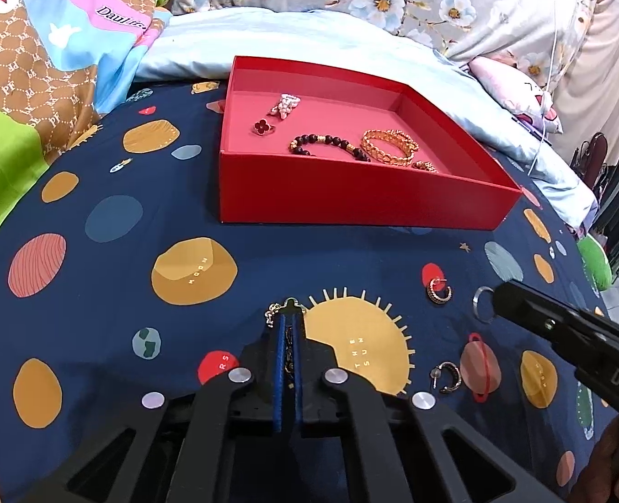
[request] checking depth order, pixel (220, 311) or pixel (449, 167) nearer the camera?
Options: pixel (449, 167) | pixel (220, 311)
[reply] pixel (220, 311)
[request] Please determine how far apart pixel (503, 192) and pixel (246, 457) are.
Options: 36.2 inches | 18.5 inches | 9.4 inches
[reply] 9.4 inches
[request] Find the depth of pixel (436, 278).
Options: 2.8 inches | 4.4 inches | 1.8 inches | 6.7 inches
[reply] 6.7 inches
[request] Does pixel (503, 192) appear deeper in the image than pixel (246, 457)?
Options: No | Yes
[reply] Yes
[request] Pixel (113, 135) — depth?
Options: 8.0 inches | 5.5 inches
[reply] 8.0 inches
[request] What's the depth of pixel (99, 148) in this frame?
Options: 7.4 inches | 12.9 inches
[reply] 7.4 inches
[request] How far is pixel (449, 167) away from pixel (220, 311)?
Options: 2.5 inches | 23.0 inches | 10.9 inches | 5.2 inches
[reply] 10.9 inches
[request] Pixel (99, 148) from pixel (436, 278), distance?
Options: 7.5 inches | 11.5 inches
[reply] 11.5 inches
